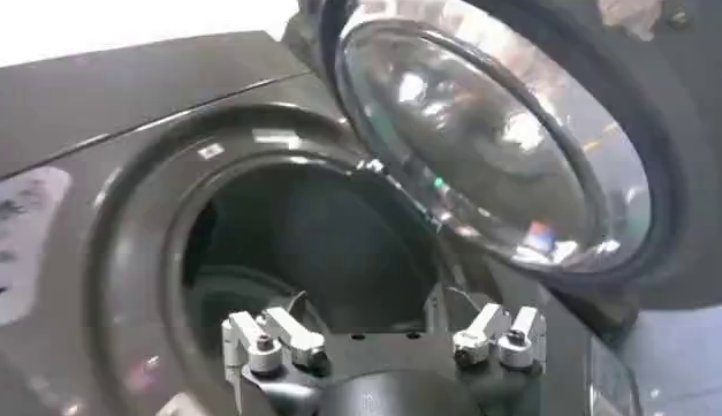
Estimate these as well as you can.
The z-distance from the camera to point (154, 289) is 15 inches.
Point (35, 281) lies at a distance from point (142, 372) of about 5 inches.
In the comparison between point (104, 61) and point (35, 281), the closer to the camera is point (35, 281).
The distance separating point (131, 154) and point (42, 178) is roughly 3 inches.
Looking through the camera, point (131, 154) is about 18 inches away.
